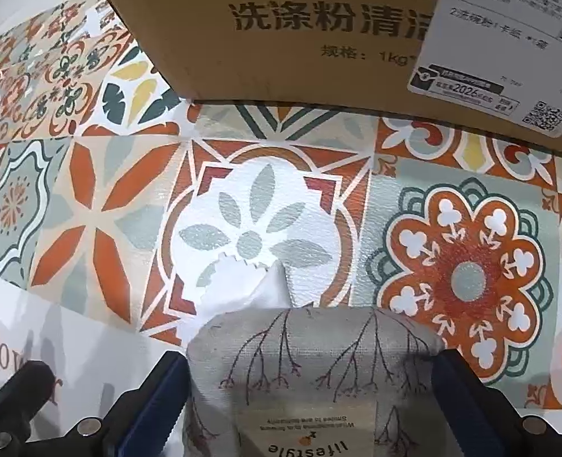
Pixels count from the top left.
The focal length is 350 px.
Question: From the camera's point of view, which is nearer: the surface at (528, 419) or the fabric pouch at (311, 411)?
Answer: Of the surface at (528, 419) and the fabric pouch at (311, 411), the shallower in depth is the surface at (528, 419).

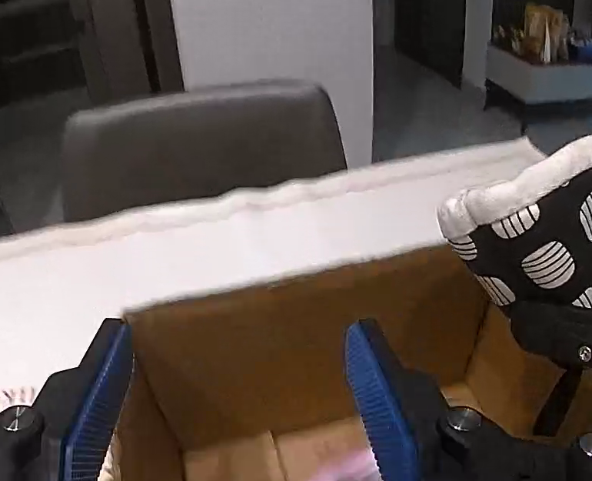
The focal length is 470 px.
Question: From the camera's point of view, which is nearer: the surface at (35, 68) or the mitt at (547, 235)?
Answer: Of the surface at (35, 68) and the mitt at (547, 235), the shallower in depth is the mitt at (547, 235).

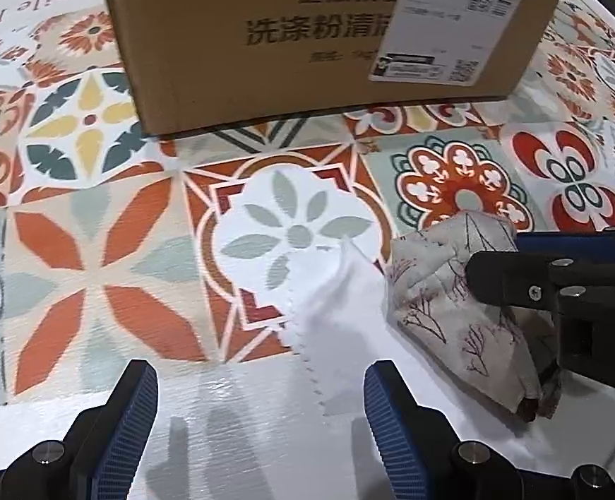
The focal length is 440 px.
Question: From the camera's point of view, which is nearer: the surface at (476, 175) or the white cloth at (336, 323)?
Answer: Of the surface at (476, 175) and the white cloth at (336, 323), the shallower in depth is the white cloth at (336, 323).

